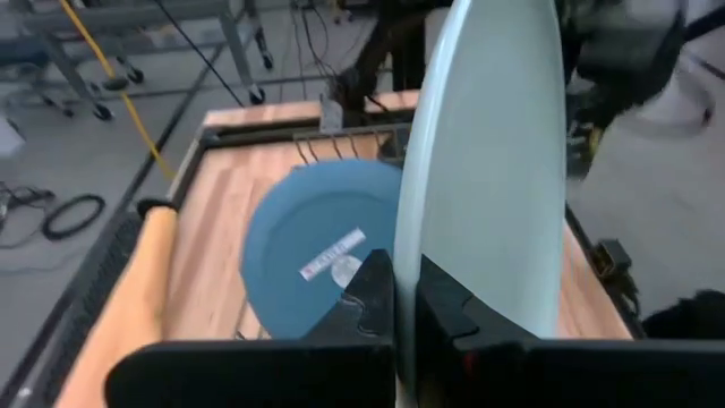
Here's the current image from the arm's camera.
**please estimate depth for pixel [79, 59]
In metres, please. Format: JSON**
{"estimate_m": 2.54}

**how far between pixel [638, 129] and pixel [59, 224]
In metres, please. Format: JSON**
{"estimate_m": 3.26}

**Please determine how far apart pixel [79, 59] and pixel [529, 237] are. In metres, please. Format: JSON**
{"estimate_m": 3.31}

**Find the depth of pixel [529, 237]. In metres, please. Format: JSON**
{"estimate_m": 0.19}

**Pixel [59, 224] is how far from the camera in metres? Format: JSON**
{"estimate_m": 1.95}

**Depth estimate for pixel [193, 248], please. In metres, please. Format: JSON**
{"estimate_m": 0.66}

**Relative to the camera, is pixel [23, 282] farther off than pixel [638, 129]? Format: JSON**
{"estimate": false}

**What's the straight distance from pixel [23, 282] over to pixel [193, 248] in metres? Format: JSON**
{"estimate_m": 1.67}

